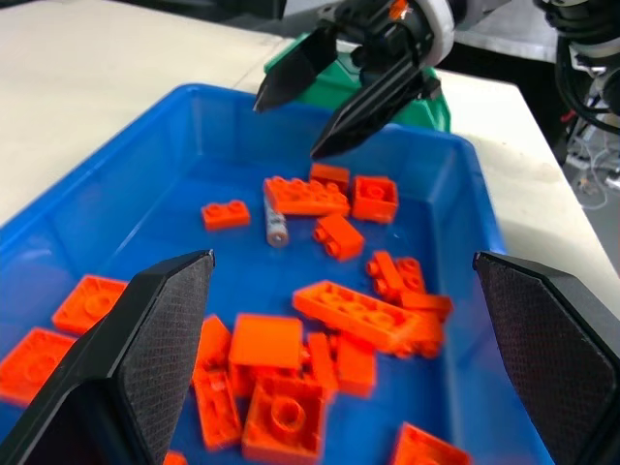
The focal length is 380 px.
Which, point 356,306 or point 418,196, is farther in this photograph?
point 418,196

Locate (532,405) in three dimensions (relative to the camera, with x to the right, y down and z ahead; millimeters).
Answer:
(43, 33, 73)

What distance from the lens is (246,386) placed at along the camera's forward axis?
172 millimetres

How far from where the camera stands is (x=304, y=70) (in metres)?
0.27

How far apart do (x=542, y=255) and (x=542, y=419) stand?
0.863ft

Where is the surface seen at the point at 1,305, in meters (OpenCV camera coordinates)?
(-0.132, 0.030, 0.161)

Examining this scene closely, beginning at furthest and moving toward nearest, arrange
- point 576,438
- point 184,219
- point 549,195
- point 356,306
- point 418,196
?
point 549,195 → point 418,196 → point 184,219 → point 356,306 → point 576,438

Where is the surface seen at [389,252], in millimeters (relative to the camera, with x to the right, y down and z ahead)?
(55, 12, 266)

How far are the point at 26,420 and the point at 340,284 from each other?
7.70 inches

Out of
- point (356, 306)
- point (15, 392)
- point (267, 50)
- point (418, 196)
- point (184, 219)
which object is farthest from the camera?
point (267, 50)

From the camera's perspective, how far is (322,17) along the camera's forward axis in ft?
0.80

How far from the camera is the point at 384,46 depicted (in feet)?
0.69

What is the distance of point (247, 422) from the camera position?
0.501 ft

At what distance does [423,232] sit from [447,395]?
0.416ft

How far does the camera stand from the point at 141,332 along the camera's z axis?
63 mm

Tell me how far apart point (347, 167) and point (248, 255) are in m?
0.12

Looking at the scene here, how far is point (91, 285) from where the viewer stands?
0.642 ft

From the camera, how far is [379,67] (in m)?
0.23

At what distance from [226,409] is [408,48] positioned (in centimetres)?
20.7

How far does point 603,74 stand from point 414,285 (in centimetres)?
20.5

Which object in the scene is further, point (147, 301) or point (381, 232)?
point (381, 232)

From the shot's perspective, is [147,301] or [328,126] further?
[328,126]

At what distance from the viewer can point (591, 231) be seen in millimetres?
339
